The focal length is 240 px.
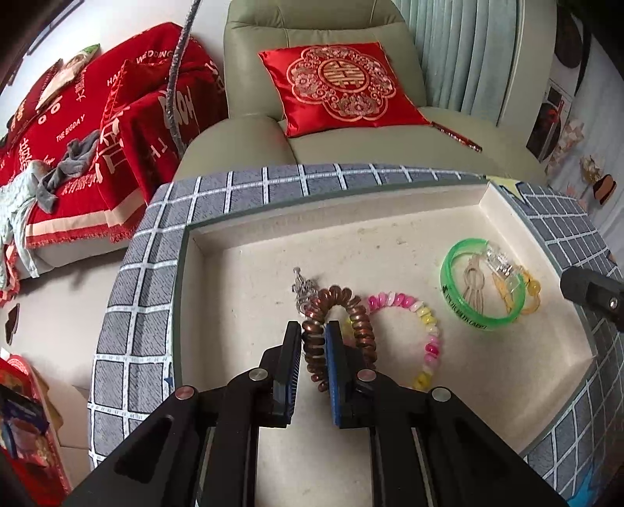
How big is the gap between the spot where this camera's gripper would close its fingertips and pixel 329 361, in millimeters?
40

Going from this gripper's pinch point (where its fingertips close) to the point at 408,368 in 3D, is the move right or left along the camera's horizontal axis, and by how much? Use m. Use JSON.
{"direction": "right", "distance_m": 0.056}

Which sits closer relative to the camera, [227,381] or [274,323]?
[227,381]

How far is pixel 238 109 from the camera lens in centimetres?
67.6

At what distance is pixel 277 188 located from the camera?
0.232 m

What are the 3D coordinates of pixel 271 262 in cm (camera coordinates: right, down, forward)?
(-3.1, -0.3, 17.4)

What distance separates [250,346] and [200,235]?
0.089m

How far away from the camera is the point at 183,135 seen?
651 mm

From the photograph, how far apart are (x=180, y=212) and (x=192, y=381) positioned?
0.177 m

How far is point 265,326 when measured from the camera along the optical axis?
0.478ft

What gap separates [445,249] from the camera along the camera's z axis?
0.179m

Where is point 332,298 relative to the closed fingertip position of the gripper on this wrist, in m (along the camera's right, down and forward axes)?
(0.011, -0.016, 0.005)

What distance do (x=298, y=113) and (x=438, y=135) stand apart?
372 mm

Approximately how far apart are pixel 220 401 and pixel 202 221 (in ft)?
0.430

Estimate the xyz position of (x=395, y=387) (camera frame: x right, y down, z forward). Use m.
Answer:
(0.028, 0.042, 0.072)

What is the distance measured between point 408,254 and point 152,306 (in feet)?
0.680

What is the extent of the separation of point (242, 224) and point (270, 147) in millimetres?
342

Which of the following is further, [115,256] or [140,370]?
[115,256]

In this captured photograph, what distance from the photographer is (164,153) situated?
1.576 feet

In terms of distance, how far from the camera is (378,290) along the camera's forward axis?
0.159 m

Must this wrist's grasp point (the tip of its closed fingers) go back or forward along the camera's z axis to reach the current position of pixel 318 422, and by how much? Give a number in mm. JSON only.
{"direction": "back", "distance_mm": 19}

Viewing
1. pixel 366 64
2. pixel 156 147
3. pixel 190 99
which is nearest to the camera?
pixel 156 147

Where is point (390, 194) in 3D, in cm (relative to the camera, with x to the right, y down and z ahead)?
(6.1, -5.9, 18.2)

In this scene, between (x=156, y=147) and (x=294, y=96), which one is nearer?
(x=156, y=147)

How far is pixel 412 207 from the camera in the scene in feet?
0.648

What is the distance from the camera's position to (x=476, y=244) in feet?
0.538

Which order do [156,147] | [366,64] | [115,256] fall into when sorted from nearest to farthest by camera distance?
[156,147]
[366,64]
[115,256]
